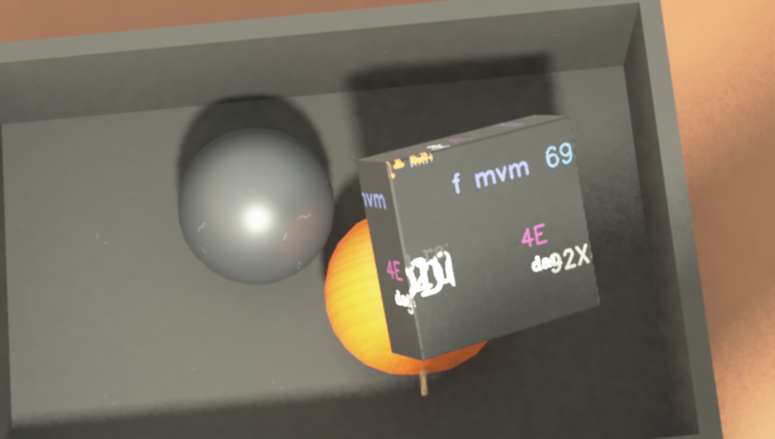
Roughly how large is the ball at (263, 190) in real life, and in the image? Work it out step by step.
Physical size ≈ 6.5 cm
Edges: (221, 275), (291, 136)
Size in the image = √((291 − 221)² + (275 − 136)²) = 156 px
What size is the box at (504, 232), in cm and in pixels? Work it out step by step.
Physical size ≈ 8.7 cm
Edges: (373, 257), (584, 218)
Size in the image = √((584 − 373)² + (257 − 218)²) = 215 px
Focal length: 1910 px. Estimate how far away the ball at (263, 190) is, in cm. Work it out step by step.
Distance from the camera = focal length × physical size / size in the image = 1910 × 6.5 / 156 = 79.6 cm
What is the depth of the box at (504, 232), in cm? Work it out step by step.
Distance from the camera = focal length × physical size / size in the image = 1910 × 8.7 / 215 = 77.3 cm
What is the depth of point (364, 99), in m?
0.86
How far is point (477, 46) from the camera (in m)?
0.83
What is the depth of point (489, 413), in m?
0.82
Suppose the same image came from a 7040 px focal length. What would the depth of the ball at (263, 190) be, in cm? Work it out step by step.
Distance from the camera = focal length × physical size / size in the image = 7040 × 6.5 / 156 = 293.3 cm
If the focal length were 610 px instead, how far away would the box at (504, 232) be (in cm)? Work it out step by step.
Distance from the camera = focal length × physical size / size in the image = 610 × 8.7 / 215 = 24.7 cm
